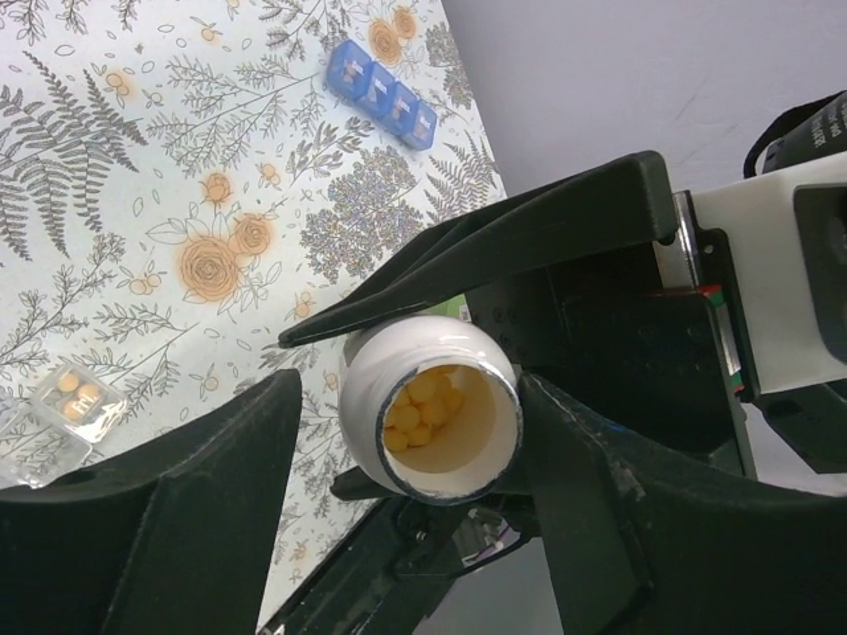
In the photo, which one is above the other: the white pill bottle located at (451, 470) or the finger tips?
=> the finger tips
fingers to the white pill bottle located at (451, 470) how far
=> 1.3 in
